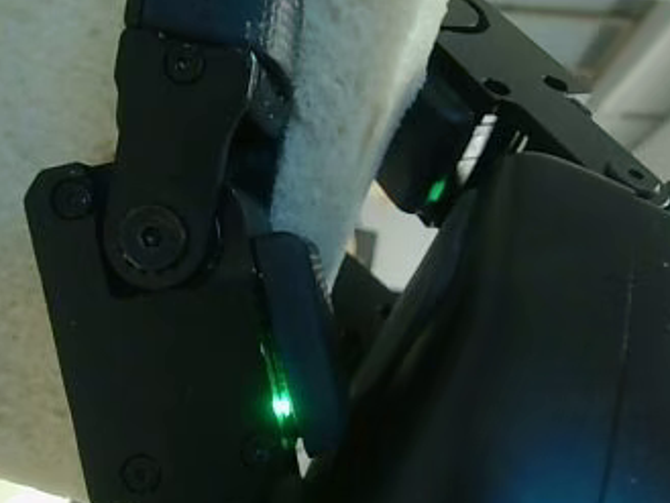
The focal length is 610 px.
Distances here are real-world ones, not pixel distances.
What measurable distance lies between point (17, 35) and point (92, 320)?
4.5 centimetres

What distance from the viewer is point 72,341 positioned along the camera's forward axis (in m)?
0.073

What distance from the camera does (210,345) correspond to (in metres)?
0.073

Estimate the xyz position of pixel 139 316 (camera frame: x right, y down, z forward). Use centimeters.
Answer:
(-2.4, 0.8, 7.3)

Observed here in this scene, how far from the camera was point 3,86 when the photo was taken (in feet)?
0.289

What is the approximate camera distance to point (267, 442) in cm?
7.3

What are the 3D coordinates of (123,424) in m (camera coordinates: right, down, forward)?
(-0.026, 0.021, 0.073)

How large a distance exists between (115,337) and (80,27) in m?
0.046

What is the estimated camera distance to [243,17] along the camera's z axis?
0.248ft

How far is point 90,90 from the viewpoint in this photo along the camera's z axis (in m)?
0.088

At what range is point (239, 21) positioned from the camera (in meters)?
0.075

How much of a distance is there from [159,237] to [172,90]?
0.057 ft

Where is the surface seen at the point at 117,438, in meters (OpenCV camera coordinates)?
(-0.027, 0.023, 0.073)

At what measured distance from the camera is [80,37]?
8.8 cm

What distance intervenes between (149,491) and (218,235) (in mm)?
33

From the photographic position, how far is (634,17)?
354.9 centimetres

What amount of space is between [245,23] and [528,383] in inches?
2.08
